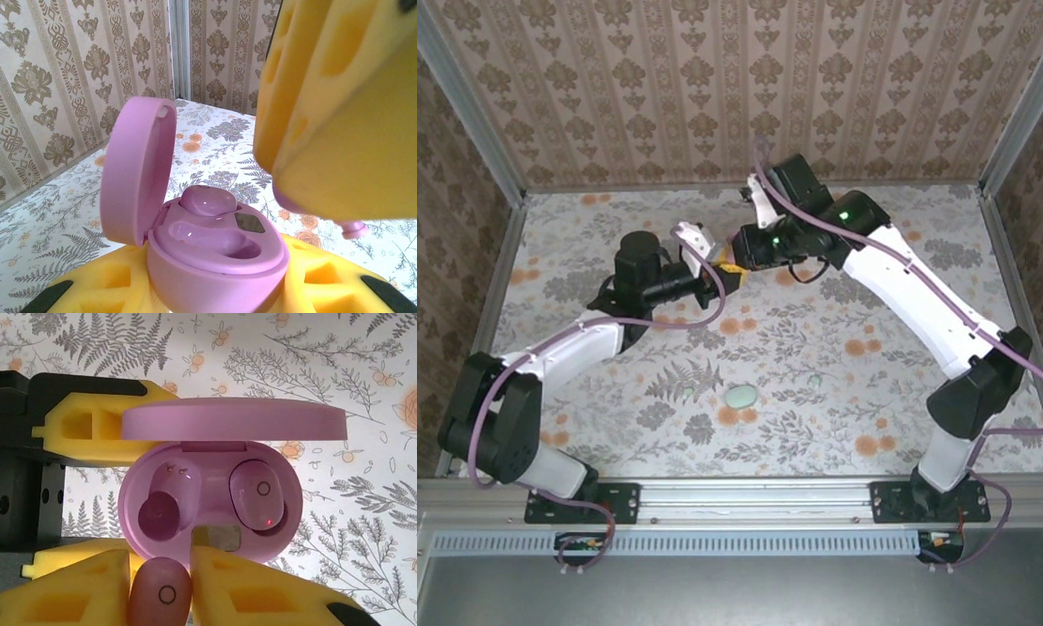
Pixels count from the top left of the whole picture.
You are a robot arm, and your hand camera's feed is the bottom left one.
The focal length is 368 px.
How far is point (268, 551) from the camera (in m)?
0.114
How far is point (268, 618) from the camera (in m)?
0.060
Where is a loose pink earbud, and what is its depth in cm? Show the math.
Position in the image: (165, 606)
Opposite edges: (130, 600), (188, 609)
Apparent size = √((188 - 130)² + (609 - 600)²) = 59 px
Physical size ≈ 1.4 cm
Depth = focal length × physical size / apparent size = 368 × 1.4 / 59 = 8.7 cm
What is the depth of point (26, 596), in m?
0.068
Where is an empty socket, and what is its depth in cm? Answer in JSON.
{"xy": [158, 518], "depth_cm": 11.2}
